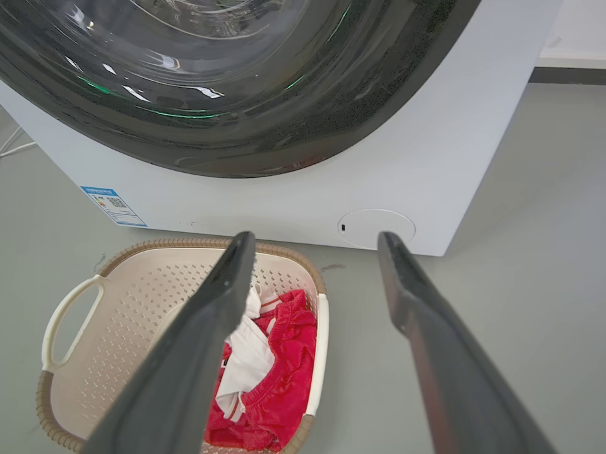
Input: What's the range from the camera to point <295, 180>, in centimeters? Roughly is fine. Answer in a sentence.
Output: The camera sees point <295, 180> at a depth of 42 centimeters.
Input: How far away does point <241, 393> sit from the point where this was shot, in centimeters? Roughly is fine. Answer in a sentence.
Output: The distance between the lens and point <241, 393> is 37 centimeters.
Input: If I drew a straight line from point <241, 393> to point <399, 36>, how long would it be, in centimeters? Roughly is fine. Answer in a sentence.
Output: The vector from point <241, 393> to point <399, 36> has a length of 39 centimeters.
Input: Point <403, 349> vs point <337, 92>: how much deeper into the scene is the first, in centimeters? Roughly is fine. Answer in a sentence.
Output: Point <403, 349> is farther from the camera than point <337, 92> by 18 centimeters.
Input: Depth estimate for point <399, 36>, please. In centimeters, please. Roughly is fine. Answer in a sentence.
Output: Point <399, 36> sits 21 centimeters from the camera.
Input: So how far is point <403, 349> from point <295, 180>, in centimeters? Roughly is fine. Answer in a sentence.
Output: The estimated distance from point <295, 180> to point <403, 349> is 29 centimeters.
